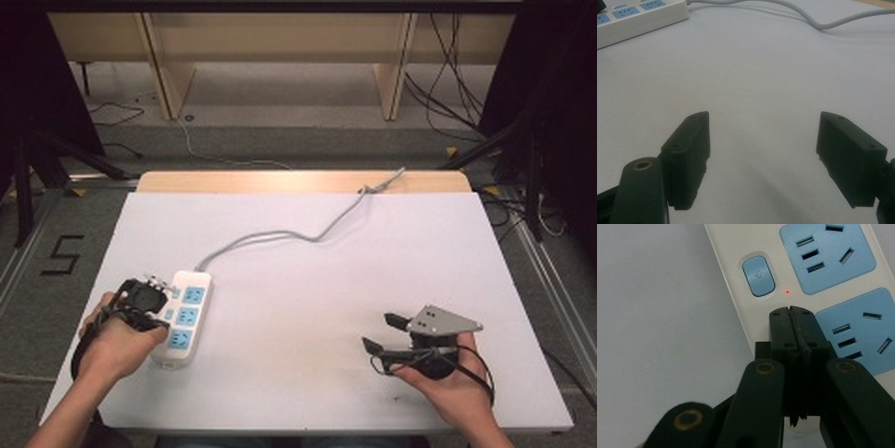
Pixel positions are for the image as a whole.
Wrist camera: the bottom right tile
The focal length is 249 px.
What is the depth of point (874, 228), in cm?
14.0
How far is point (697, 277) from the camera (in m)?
0.148
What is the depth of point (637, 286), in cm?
15.2
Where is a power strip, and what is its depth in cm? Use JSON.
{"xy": [824, 260], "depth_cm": 11.3}
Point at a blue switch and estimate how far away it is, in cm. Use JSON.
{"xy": [758, 276], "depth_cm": 11.6}
